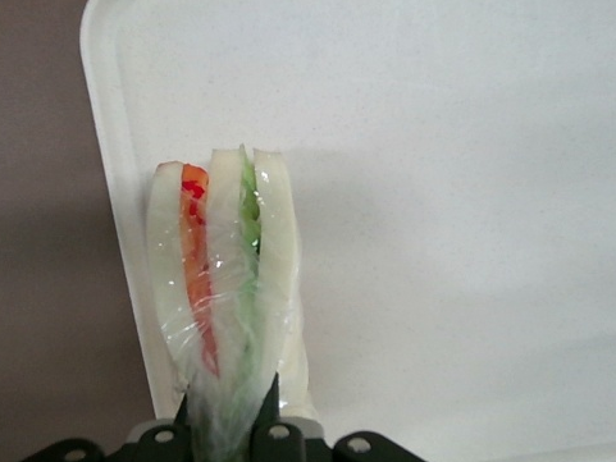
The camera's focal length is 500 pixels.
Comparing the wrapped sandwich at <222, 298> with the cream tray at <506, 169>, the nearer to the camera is the wrapped sandwich.
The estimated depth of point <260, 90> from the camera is 21.3 centimeters.
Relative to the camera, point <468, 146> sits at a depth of 22.1 centimeters.
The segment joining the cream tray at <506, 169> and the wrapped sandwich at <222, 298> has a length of 14.6 centimeters.
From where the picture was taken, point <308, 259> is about 22.6 centimeters away.
